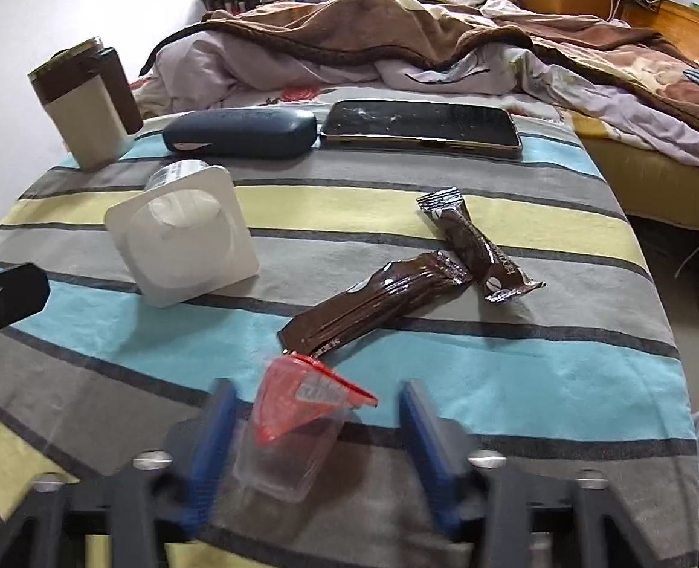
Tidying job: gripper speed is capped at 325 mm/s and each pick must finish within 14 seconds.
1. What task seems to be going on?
The gripper seems to be reaching to pick up an item from the striped cloth.
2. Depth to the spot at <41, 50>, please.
Approx. 84.4 centimeters
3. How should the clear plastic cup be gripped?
Squeeze it gently from both sides, since its thin plastic could crush easily.
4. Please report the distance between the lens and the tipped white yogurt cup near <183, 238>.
Approx. 15.7 centimeters
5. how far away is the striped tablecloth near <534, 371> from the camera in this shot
Approx. 13.2 centimeters
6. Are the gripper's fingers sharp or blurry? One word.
Blurry
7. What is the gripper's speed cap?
The gripper's speed is capped at 325 mm/s.
